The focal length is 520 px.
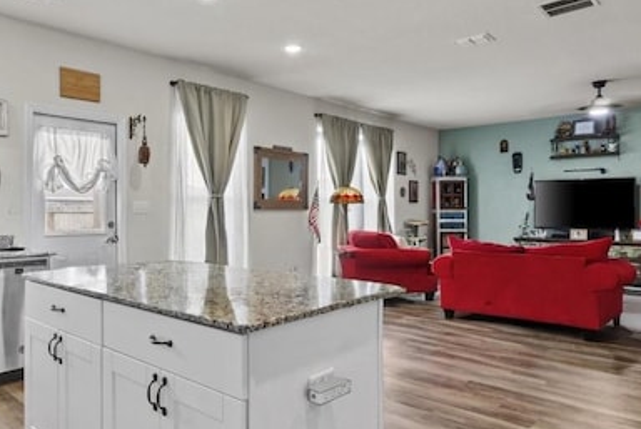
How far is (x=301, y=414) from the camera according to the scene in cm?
154

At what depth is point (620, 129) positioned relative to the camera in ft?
27.6

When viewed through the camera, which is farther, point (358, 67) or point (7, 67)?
point (358, 67)

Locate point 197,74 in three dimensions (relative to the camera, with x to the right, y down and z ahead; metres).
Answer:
(-1.31, -1.47, 5.39)

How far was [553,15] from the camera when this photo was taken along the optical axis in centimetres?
433

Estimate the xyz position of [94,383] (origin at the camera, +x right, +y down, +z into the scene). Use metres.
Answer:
(-0.86, 0.64, 1.87)

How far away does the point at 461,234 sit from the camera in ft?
31.1

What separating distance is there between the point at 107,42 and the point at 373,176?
15.0 feet

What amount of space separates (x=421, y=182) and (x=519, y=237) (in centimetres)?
187

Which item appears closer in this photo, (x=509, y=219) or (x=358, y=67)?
(x=358, y=67)

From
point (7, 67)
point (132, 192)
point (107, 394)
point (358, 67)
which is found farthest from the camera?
point (358, 67)

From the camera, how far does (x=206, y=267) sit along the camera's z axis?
8.82 ft

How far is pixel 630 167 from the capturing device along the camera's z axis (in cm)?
836

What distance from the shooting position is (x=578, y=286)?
4.91 m

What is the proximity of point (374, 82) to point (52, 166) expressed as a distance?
380 cm

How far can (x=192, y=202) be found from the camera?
5.36 metres

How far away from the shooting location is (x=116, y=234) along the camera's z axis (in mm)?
4591

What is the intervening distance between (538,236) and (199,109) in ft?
19.7

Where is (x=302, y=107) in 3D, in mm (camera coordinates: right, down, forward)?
(-260, -1405, 6900)

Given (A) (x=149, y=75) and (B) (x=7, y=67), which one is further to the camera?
(A) (x=149, y=75)

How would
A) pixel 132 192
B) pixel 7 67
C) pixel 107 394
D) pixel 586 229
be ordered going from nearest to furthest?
pixel 107 394 → pixel 7 67 → pixel 132 192 → pixel 586 229

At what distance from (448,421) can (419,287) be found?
3537 mm

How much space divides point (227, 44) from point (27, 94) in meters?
1.78
